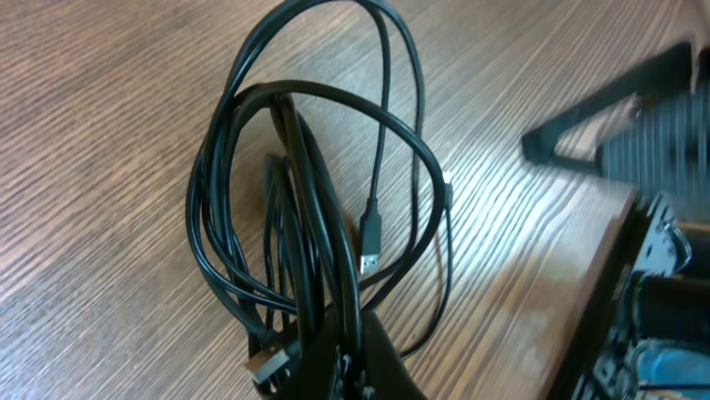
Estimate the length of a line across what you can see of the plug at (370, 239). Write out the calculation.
True size ≈ 4.8 cm
Edge pixels: (370, 198), (370, 272)
Size in pixels = 272 - 198 = 74 px
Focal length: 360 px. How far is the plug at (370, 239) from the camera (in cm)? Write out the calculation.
Depth = focal length · true size / size in pixels = 360 · 4.8 / 74 = 23.4 cm
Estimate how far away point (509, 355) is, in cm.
30.2
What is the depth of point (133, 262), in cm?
17.4
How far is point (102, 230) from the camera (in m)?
0.17
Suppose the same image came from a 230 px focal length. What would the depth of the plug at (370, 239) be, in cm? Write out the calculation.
Depth = focal length · true size / size in pixels = 230 · 4.8 / 74 = 14.9 cm
